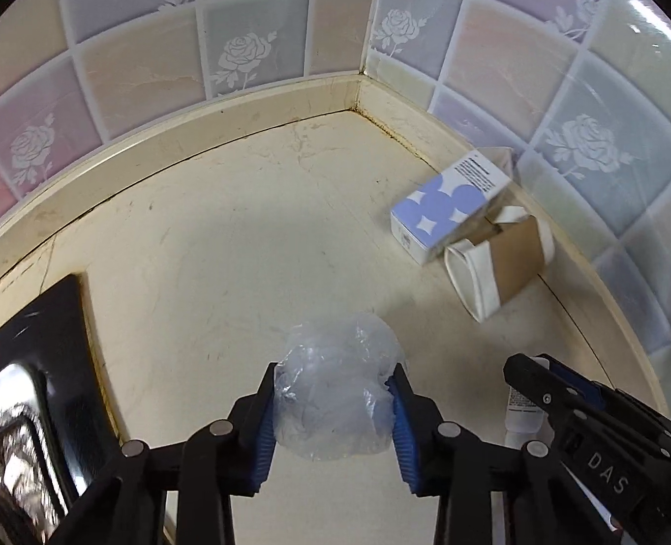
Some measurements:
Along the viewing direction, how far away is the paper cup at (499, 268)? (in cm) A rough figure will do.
18 cm
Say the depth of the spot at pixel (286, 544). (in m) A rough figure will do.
0.11 m
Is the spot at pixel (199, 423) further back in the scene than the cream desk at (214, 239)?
No
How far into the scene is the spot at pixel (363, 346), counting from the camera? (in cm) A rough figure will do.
11 cm
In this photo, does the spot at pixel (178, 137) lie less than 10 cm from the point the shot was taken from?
No
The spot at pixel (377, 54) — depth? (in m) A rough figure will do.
0.25 m
